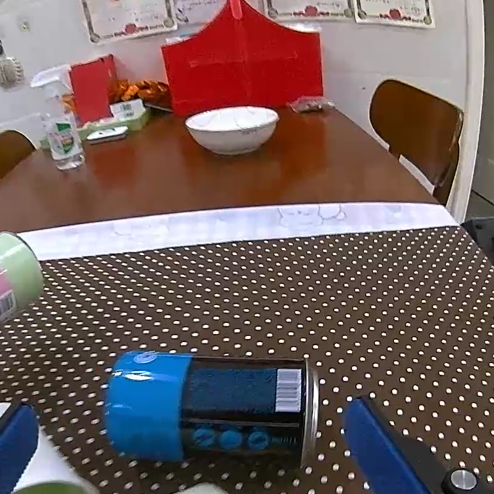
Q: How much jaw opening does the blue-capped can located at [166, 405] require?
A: 5.2 centimetres
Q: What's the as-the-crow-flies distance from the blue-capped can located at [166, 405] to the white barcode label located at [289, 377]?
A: 6.5 centimetres
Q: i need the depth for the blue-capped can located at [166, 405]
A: 19.2 centimetres
